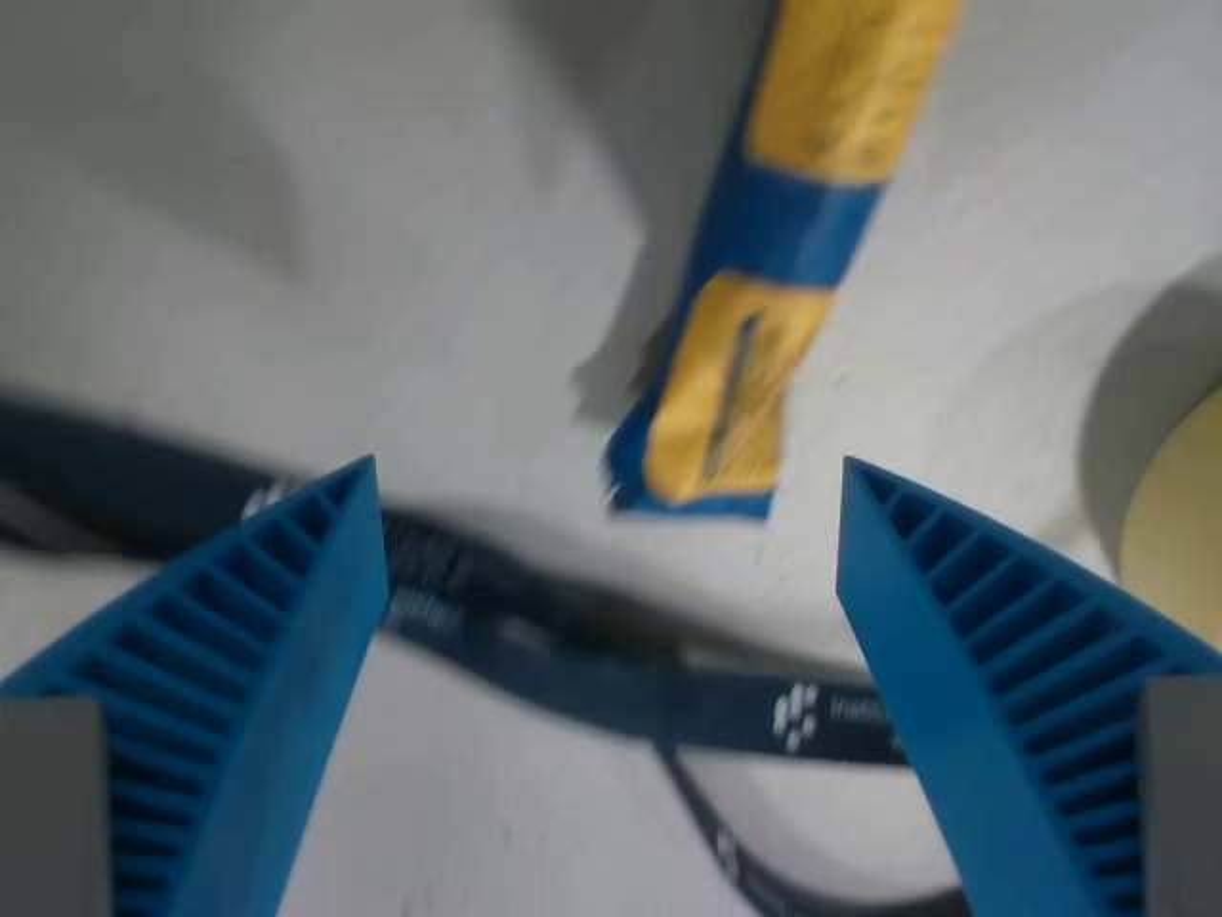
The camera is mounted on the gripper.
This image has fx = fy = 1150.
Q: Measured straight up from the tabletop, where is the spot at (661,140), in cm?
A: It's 0.0 cm up.
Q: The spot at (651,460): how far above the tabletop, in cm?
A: It's 2.7 cm up.
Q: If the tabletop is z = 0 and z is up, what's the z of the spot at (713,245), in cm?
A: Its height is 2.4 cm.
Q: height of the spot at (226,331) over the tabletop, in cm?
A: It's 0.0 cm up.
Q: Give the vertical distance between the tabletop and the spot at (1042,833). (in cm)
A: Its height is 17.6 cm.
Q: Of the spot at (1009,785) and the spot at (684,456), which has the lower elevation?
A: The spot at (684,456) is lower.
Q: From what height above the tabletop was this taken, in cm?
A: It's 25.3 cm up.
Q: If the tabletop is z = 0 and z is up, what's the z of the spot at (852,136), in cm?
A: Its height is 3.6 cm.
